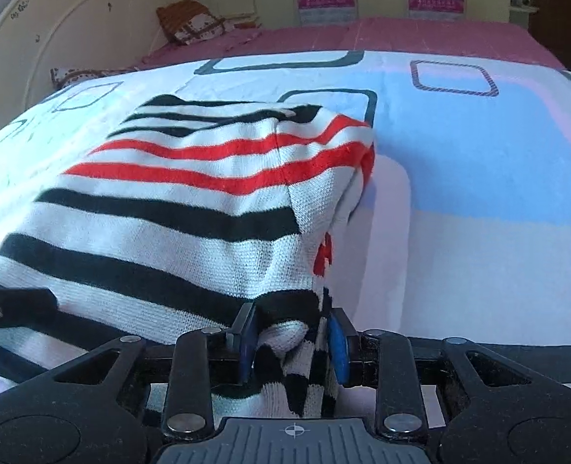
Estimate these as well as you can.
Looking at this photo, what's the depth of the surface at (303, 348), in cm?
14.2 cm

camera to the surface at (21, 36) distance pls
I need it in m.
0.852 m

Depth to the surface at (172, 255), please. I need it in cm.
17.5 cm

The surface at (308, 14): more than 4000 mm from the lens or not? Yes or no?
no

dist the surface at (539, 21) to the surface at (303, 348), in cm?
330.0 cm

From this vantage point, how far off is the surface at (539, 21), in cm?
208.3 cm

